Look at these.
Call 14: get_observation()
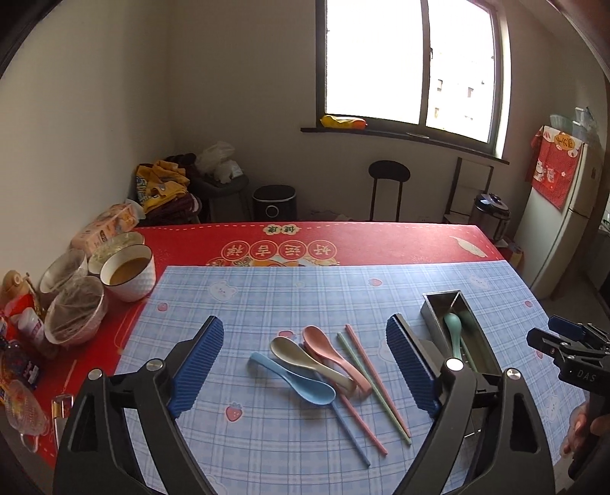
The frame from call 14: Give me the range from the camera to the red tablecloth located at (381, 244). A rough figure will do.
0.6 metres.
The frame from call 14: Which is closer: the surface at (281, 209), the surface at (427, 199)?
The surface at (281, 209).
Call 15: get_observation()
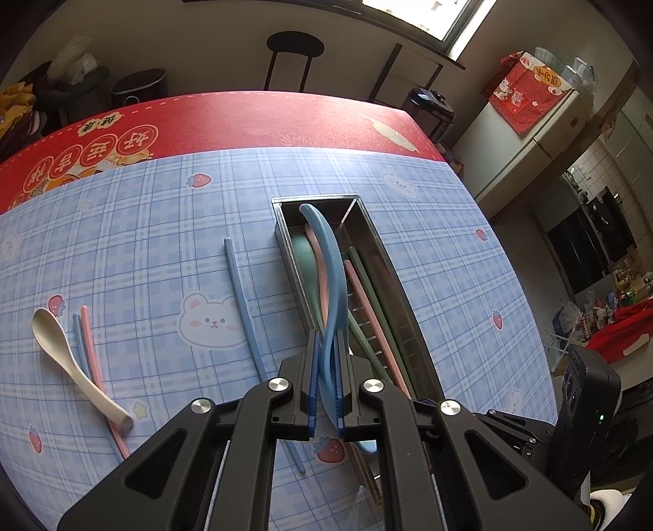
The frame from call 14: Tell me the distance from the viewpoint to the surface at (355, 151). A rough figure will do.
1.2 metres.
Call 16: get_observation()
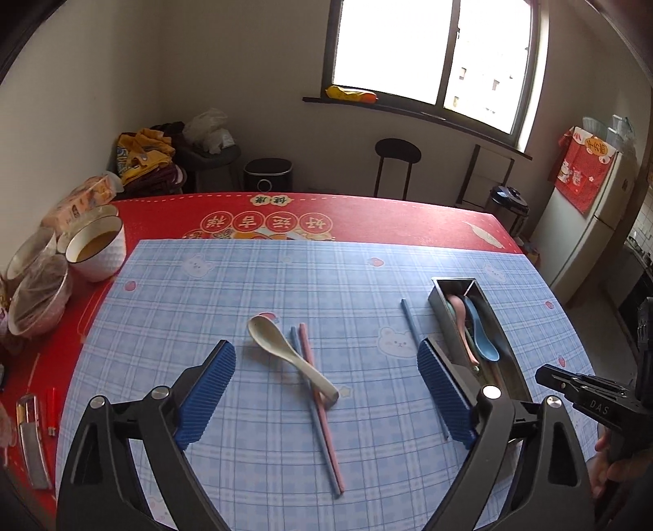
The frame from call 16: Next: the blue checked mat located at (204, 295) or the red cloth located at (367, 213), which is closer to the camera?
The blue checked mat.
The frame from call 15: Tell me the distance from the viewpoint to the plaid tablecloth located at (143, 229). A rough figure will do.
0.2 metres.
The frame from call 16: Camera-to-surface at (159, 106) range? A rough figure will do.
0.9 metres.
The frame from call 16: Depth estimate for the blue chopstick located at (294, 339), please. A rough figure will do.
0.3 metres.
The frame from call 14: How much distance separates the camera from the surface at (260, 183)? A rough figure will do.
1.3 metres.
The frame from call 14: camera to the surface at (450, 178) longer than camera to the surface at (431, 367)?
Yes.
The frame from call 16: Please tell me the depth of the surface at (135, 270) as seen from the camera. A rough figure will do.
0.4 metres.
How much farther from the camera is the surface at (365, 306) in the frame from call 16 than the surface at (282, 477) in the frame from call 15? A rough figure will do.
0.2 metres.
